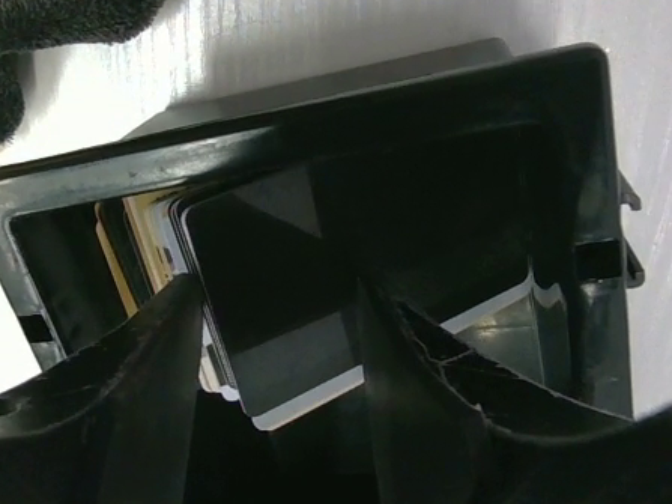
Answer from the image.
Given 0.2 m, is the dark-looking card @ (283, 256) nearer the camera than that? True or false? True.
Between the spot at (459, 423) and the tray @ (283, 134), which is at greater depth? The tray @ (283, 134).
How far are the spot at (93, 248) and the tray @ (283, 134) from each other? ~0.058 m.
